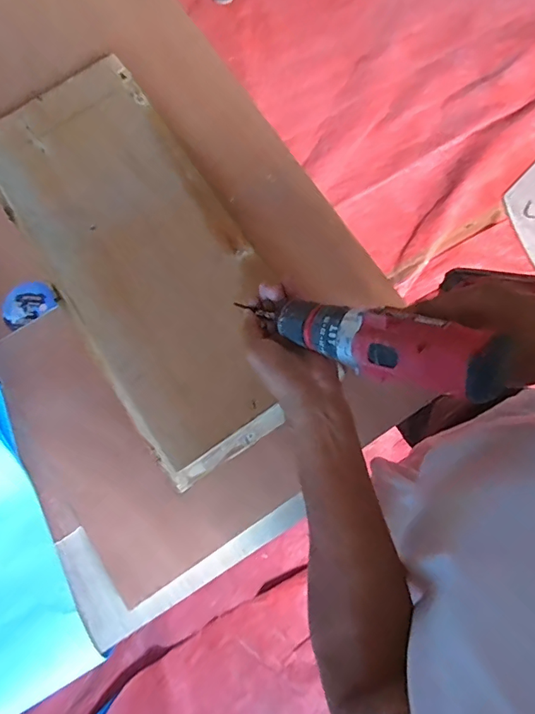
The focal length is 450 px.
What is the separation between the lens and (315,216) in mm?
575

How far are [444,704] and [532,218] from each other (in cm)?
148.0

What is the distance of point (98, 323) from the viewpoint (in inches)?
21.71

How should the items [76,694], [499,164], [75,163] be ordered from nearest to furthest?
[75,163] < [76,694] < [499,164]

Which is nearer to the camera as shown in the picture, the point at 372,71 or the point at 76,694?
the point at 76,694

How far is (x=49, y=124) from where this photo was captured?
22.78 inches

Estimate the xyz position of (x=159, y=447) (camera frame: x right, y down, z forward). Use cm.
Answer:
(-12.9, 10.6, 53.4)

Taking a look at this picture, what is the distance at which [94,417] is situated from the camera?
532 mm

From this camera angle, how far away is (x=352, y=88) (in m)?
1.54

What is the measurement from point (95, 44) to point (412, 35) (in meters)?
1.37

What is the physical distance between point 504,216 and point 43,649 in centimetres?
151.0

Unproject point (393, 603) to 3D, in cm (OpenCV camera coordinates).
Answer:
(9.3, 18.2, 34.9)

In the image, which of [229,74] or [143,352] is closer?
[143,352]

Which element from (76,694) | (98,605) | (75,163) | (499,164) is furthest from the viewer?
(499,164)

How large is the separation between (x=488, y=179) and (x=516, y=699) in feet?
4.86

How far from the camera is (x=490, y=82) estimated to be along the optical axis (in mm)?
1442

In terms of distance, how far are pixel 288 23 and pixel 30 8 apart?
1178 mm

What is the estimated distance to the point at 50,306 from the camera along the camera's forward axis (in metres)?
0.57

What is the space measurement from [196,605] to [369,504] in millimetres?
1107

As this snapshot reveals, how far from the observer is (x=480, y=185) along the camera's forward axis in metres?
1.38

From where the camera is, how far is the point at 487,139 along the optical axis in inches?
53.61

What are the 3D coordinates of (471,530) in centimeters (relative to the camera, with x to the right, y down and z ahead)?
(12.8, 10.9, 29.6)

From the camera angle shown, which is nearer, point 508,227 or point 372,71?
point 508,227
